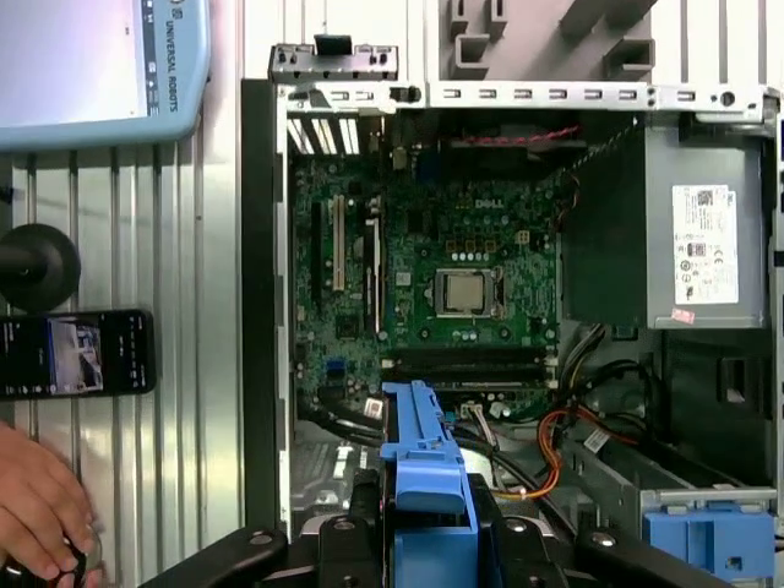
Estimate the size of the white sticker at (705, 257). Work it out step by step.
Actual size ≈ 7.7 cm
Edges: (704, 186), (707, 303)
Apparent size = sqrt((707 - 704)^2 + (303 - 186)^2) = 117 px
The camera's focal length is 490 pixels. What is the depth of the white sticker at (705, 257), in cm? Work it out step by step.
Depth = focal length * actual size / apparent size = 490 * 7.7 / 117 = 32.2 cm
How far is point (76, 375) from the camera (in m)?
0.445
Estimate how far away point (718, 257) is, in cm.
31.4
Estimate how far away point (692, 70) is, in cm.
47.5
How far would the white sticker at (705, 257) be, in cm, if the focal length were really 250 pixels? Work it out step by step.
Depth = focal length * actual size / apparent size = 250 * 7.7 / 117 = 16.5 cm
